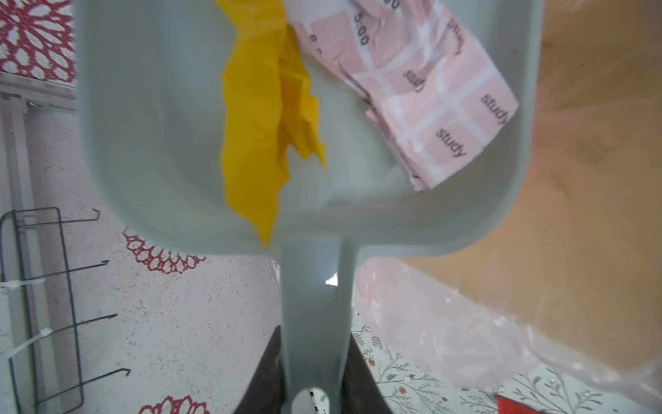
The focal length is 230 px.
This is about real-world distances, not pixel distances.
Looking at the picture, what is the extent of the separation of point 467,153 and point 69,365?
494 mm

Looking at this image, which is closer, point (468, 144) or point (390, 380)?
point (468, 144)

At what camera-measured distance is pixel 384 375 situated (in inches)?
15.51

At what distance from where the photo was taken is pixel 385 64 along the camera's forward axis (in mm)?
80

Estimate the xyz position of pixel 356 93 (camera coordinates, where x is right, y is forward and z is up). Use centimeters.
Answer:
(1.7, 8.6, 3.9)

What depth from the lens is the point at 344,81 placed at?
3.32 inches

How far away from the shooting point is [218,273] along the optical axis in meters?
0.521

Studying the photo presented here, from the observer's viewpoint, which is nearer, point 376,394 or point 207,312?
point 376,394

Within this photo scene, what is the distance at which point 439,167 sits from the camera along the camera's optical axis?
7.9 centimetres

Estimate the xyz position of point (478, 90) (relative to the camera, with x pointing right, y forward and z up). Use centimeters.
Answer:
(5.3, 7.3, 3.4)

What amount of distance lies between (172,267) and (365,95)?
50.0 cm

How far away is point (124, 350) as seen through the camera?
1.196ft

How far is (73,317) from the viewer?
12.32 inches

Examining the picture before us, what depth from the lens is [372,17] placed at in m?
0.078

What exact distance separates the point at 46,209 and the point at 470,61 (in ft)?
1.746

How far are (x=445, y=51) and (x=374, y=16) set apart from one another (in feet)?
0.085

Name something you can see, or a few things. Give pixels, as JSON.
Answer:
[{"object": "dustpan", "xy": [143, 126]}]

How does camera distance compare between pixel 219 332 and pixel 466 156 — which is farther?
pixel 219 332
